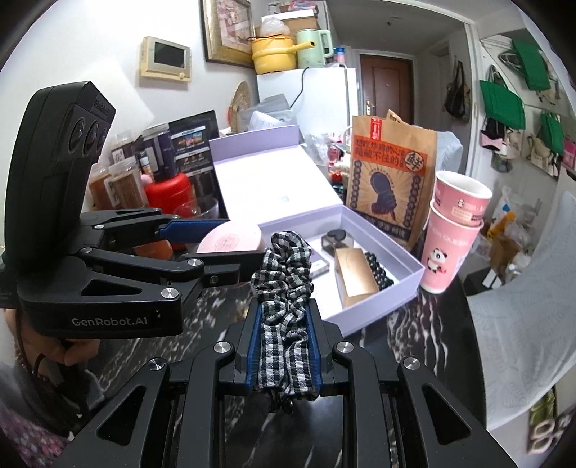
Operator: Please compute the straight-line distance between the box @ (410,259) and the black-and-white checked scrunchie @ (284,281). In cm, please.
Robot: 25.1 cm
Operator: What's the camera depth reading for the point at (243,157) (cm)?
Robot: 48.7 cm
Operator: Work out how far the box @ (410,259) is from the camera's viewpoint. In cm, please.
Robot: 28.7 cm
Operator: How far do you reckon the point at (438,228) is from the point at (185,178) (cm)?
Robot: 45.2 cm
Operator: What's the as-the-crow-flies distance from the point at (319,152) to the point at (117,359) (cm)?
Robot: 64.9 cm
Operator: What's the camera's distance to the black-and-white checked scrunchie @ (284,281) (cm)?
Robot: 11.7 cm
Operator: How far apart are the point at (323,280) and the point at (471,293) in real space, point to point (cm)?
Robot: 29.7 cm
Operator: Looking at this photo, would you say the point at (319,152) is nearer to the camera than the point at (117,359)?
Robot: No
